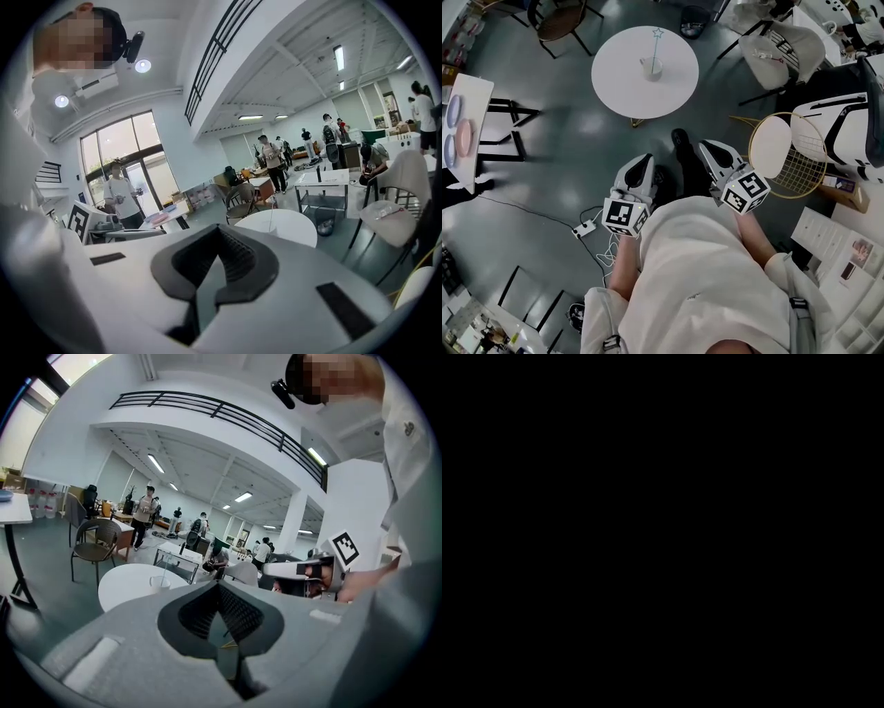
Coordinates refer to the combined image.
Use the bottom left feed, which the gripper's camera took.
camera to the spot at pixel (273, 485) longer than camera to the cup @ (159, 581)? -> Yes
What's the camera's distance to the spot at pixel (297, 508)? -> About 171.2 cm
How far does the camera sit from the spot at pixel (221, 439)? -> About 138.0 cm
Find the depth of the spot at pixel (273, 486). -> About 243.8 cm
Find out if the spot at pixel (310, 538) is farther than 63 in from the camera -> Yes
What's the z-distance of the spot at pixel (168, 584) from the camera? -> About 44.3 cm
